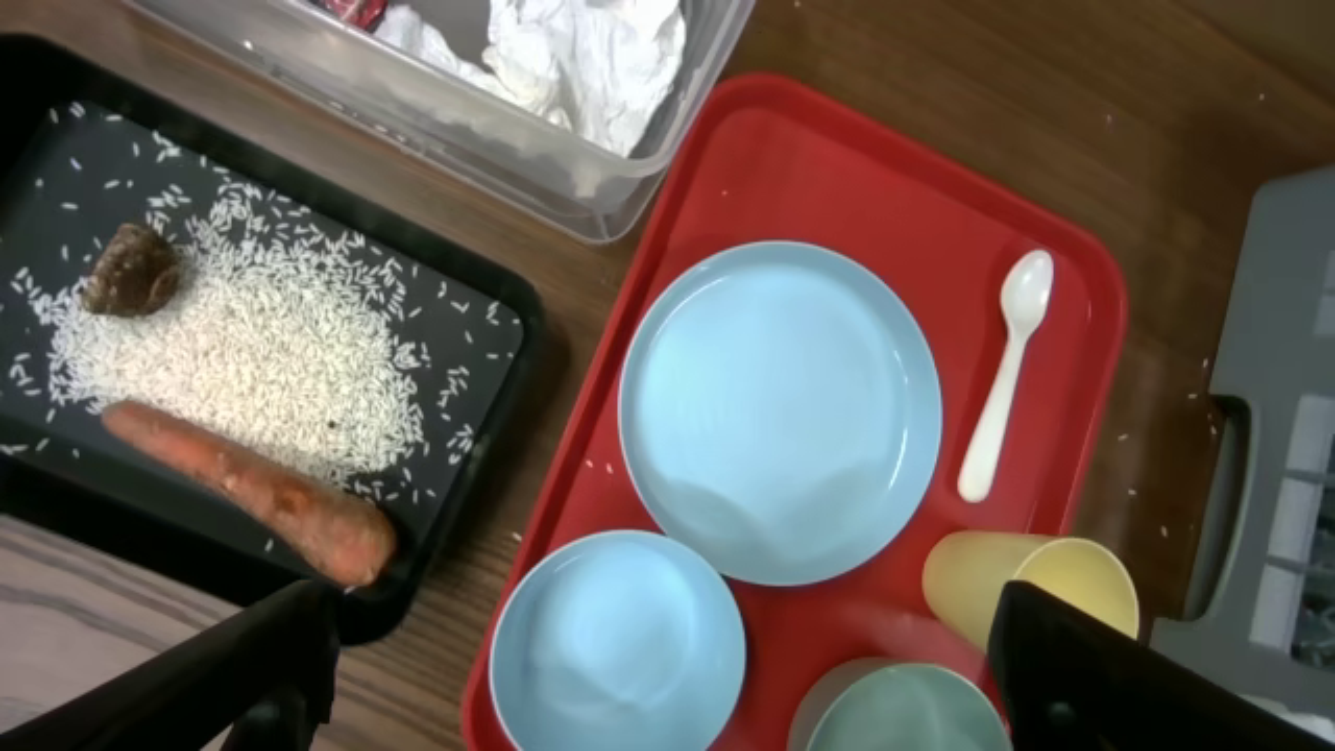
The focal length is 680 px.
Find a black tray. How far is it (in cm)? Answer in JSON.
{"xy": [480, 313], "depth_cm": 35.3}
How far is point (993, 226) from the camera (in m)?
0.421
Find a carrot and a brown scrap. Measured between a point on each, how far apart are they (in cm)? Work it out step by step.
Carrot: pixel (249, 487), depth ≈ 30.1 cm
Brown scrap: pixel (132, 270), depth ≈ 29.5 cm
Offset across the image ≈ 10.8 cm
Depth offset = 30.1 - 29.5 = 0.6 cm
Total distance = sqrt(offset across the image^2 + depth offset^2) = sqrt(10.8^2 + 0.6^2) = 10.8 cm
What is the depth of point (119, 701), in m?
0.062
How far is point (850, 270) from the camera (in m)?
0.381
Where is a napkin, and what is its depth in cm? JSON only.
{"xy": [574, 51], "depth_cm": 35.2}
